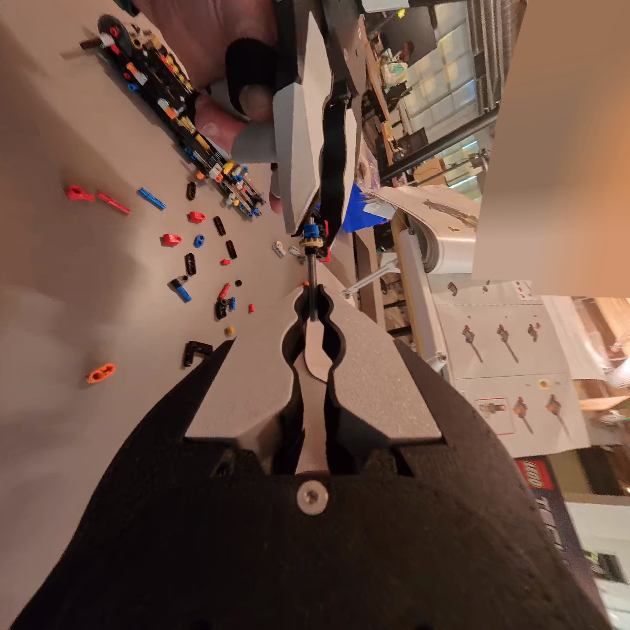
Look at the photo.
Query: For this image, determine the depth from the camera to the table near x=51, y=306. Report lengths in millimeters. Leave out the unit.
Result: 173
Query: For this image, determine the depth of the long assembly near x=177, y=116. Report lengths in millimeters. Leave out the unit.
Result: 293
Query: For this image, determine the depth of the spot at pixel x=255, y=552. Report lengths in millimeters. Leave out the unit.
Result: 43
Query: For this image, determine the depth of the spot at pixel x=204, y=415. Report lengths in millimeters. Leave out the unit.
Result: 68
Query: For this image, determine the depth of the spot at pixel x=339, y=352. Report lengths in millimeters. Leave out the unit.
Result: 92
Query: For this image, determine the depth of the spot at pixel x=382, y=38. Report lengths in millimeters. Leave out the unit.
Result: 4386
